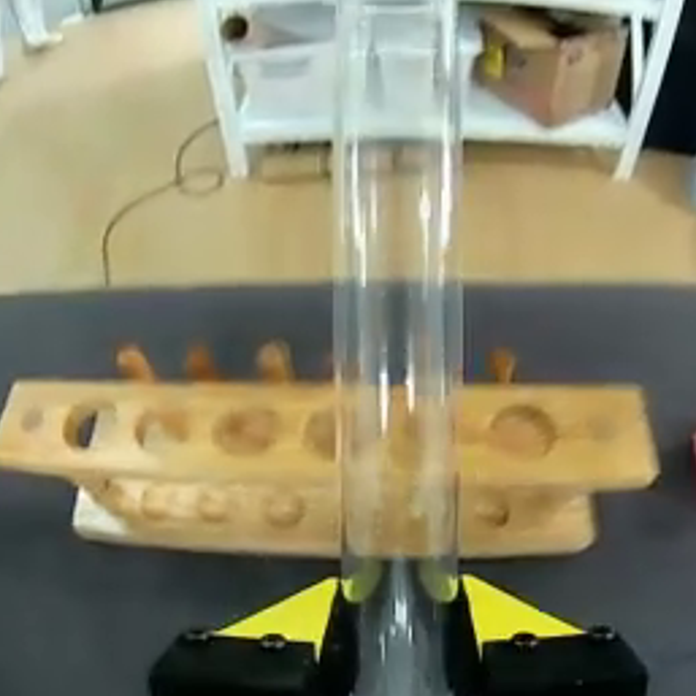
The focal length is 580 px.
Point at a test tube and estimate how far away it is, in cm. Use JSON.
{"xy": [394, 166], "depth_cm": 8.8}
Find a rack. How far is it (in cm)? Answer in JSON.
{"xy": [491, 123], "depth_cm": 143.0}
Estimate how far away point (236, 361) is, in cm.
29.9
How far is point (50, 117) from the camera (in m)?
1.814
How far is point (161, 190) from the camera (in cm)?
153.5
